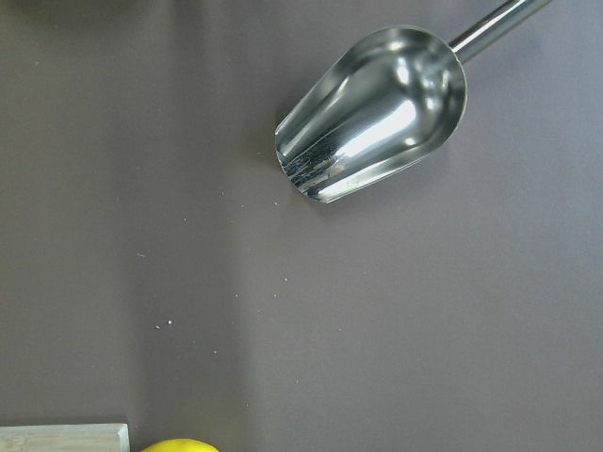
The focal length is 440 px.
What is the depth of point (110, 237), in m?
0.357
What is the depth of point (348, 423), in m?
0.366
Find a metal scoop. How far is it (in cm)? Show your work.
Position in the image: (373, 113)
Opposite edges: (365, 36), (455, 126)
Apparent size = √((455 - 365)² + (126 - 36)²) = 127 px
Actual size ≈ 9.2 cm
Distance = focal length · actual size / apparent size = 440 · 9.2 / 127 = 31.9 cm
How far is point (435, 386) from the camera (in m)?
0.364
